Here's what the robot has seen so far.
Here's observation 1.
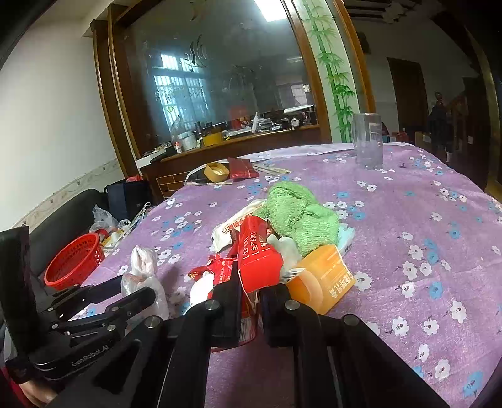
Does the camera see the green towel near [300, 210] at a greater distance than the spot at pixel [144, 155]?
no
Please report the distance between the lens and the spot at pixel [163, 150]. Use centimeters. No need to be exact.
114
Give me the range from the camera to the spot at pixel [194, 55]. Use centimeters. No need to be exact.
85
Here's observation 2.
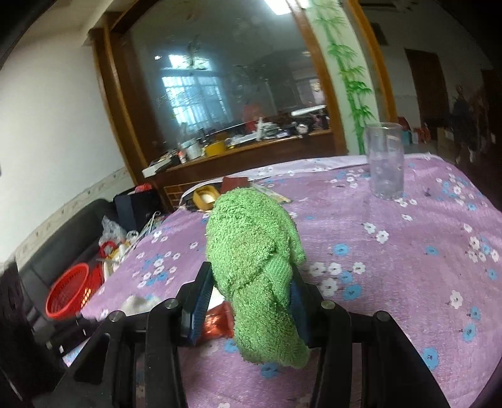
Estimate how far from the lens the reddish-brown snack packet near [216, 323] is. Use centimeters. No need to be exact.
19
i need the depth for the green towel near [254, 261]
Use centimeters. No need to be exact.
10
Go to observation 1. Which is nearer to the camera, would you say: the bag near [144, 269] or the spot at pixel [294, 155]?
bag near [144, 269]
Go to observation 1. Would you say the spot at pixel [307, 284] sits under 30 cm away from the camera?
yes
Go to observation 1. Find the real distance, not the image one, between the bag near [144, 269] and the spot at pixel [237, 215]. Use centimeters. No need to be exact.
17
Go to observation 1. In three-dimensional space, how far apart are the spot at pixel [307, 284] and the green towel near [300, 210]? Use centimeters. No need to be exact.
9
